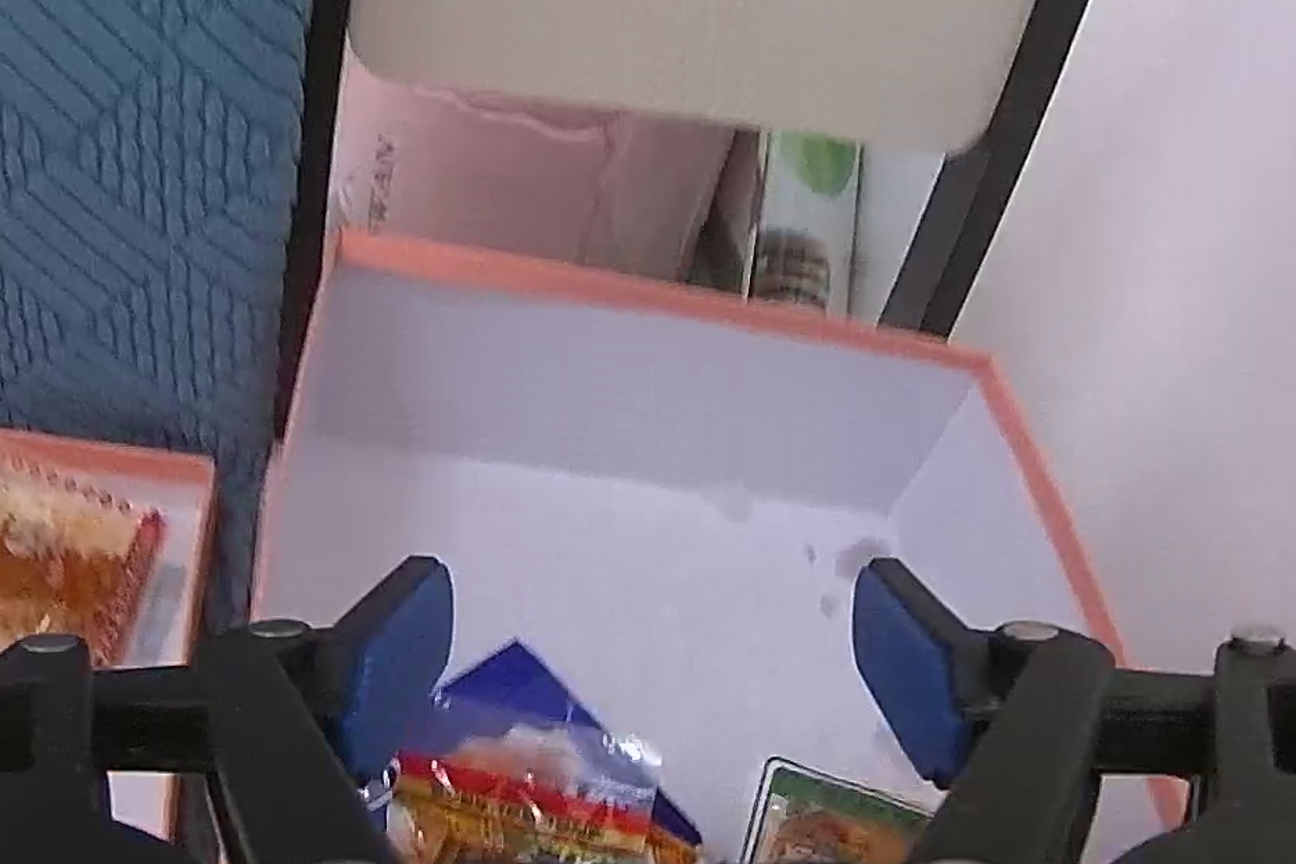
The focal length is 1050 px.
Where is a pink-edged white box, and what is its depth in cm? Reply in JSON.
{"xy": [653, 484], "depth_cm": 50.2}
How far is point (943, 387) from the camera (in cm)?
48.0
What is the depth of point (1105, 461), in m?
0.606
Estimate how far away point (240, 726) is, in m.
0.081
